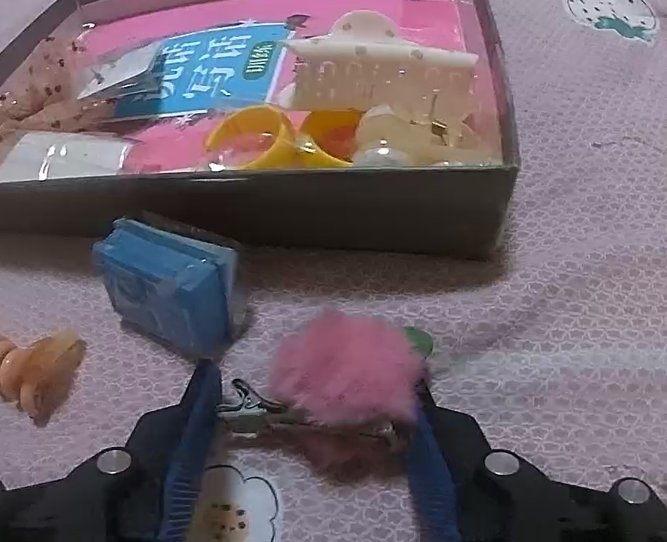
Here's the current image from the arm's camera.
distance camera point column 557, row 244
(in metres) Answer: The depth is 0.138m.
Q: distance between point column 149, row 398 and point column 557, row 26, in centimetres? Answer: Estimated: 25.6cm.
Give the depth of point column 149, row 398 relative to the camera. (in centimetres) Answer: 13.0cm or so.
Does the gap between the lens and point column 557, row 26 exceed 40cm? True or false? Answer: False.
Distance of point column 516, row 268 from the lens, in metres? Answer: About 0.137m from the camera.
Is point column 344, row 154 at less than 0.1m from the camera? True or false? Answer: False.
